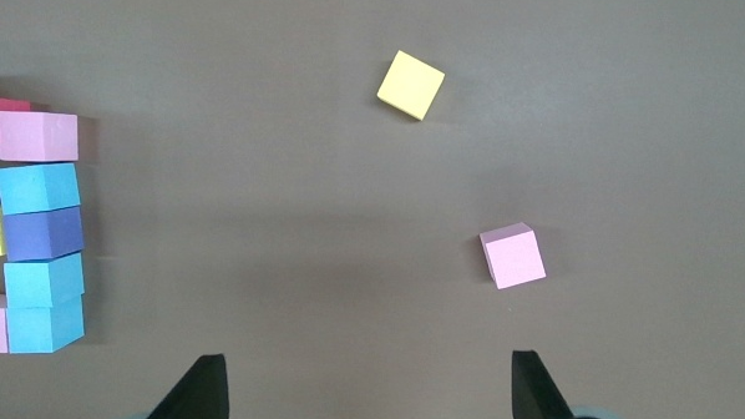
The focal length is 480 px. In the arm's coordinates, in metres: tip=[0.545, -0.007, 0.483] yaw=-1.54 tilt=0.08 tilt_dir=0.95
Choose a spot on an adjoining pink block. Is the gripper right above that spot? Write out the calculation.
Adjoining pink block: pixel (511, 248)
Where the gripper would land: (413, 205)
Error right in the picture ~ 0.119 m
Error up in the picture ~ -0.047 m
Picture right, in the arm's axes = (cos(yaw), sin(yaw)) = (cos(-1.54), sin(-1.54)) = (0.031, -1.000)
Picture up, in the arm's axes = (-sin(yaw), cos(yaw)) = (1.000, 0.031)
Move = error right * picture right + error up * picture up = 0.119 * (0.031, -1.000) + (-0.047) * (1.000, 0.031) = (-0.043, -0.120) m
Goal = tip + move = (0.545, -0.007) + (-0.043, -0.120) = (0.502, -0.127) m
Distance to move = sqrt((-0.043)**2 + (-0.120)**2) = 0.127 m
Lined up (within 0.02 m)? 0.127 >= 0.02, so no
